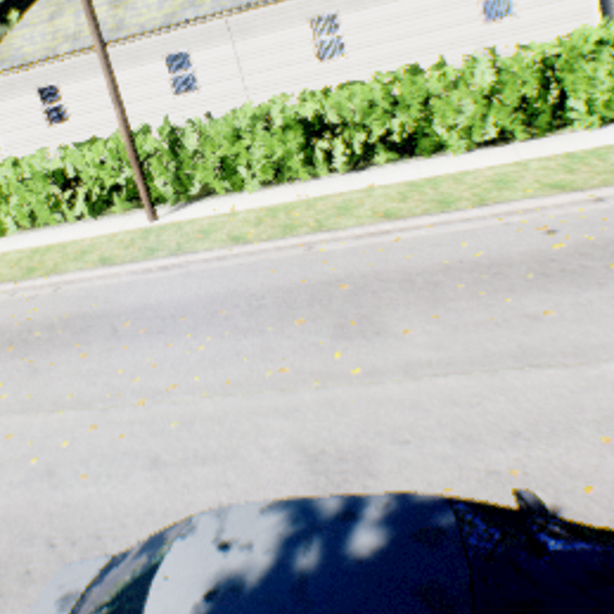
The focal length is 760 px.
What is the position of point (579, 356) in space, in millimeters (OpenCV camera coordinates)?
(2745, 421, 8633)

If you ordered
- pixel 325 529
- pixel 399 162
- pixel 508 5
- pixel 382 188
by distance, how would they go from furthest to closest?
1. pixel 508 5
2. pixel 399 162
3. pixel 382 188
4. pixel 325 529

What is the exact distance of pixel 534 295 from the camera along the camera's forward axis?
9.94 m

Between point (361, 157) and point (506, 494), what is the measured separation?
35.6 feet

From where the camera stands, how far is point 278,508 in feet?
16.2

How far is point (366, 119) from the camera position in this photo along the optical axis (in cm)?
1516

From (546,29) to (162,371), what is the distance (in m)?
17.7

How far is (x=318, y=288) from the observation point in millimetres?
11432

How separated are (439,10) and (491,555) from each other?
2100 cm

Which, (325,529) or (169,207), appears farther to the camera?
(169,207)

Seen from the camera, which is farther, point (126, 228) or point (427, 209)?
point (126, 228)

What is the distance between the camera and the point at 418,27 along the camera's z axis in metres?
22.9

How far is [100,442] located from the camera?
8.97 metres

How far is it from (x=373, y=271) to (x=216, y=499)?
4851 millimetres

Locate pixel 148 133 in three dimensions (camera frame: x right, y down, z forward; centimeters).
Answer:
(-344, -376, 1583)

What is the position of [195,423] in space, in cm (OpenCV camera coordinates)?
(-131, 127, 894)

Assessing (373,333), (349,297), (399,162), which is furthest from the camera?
(399,162)

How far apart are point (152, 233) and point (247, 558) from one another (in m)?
11.3

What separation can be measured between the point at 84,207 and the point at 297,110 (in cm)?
554

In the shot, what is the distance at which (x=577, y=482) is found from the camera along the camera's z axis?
7083 mm

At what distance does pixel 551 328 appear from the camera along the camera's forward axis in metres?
9.22

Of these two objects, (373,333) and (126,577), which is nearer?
(126,577)

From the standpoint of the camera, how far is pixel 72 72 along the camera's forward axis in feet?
81.0
